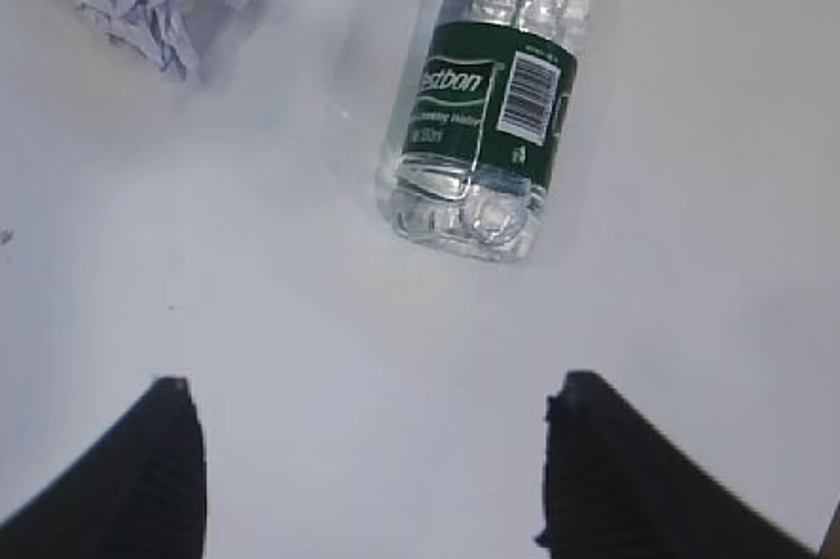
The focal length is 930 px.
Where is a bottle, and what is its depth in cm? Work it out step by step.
Position in the image: (473, 175)
Edge pixels: (437, 24), (576, 54)
Size in the image = sqrt((576 - 437)^2 + (54 - 24)^2) = 142 px
Actual size: about 5.5 cm
Distance from the camera = focal length * actual size / size in the image = 930 * 5.5 / 142 = 36.0 cm
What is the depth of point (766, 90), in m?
0.454
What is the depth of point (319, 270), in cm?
38.0
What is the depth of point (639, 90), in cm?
43.3
